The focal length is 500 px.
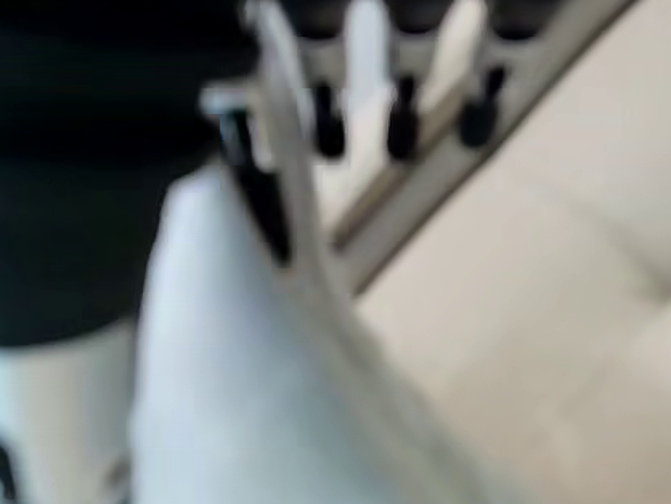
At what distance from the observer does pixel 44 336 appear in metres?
0.071

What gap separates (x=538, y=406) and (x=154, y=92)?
13.93 inches

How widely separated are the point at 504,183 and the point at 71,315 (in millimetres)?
382

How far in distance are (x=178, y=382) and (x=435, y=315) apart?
0.286 m

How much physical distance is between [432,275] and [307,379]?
11.32 inches

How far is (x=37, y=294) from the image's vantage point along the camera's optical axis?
6.7cm

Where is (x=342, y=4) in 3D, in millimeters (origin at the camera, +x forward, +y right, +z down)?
(96, 2, -48)

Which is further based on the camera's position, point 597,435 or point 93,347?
point 597,435

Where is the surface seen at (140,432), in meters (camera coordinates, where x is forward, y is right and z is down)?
(0.138, -0.050, 0.047)

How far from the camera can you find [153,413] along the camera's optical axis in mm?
138

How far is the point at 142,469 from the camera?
0.453 feet

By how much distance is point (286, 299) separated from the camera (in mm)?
134

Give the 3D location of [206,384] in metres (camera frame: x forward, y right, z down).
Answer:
(0.137, -0.033, 0.035)

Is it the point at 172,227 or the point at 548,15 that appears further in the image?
the point at 172,227

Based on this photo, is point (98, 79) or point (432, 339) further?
point (432, 339)

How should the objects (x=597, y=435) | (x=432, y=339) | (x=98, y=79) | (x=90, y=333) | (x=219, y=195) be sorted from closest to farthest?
(x=98, y=79) → (x=90, y=333) → (x=219, y=195) → (x=597, y=435) → (x=432, y=339)

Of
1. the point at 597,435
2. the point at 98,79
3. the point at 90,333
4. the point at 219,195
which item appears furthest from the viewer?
the point at 597,435

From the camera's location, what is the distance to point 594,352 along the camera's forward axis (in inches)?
13.44

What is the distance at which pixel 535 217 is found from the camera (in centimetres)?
38.5

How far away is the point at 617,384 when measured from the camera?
1.083ft

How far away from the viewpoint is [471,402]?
14.38 inches

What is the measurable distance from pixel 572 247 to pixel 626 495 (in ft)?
0.546

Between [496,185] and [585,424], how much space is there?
19.0 centimetres
